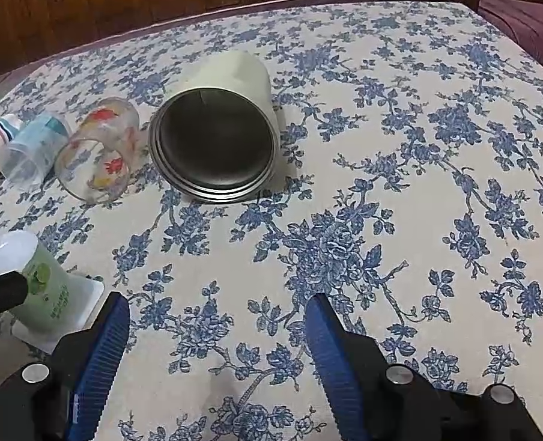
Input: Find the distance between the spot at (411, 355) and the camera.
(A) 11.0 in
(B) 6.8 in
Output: (B)
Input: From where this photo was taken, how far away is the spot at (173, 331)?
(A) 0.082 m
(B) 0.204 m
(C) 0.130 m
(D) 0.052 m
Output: (B)
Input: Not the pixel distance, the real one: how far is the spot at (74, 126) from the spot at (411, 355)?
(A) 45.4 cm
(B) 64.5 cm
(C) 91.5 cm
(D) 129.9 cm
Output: (A)
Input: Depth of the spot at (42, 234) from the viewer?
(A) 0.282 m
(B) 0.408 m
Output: (A)
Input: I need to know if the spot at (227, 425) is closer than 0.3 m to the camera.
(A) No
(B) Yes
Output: (B)
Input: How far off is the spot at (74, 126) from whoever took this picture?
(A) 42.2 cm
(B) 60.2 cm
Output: (A)
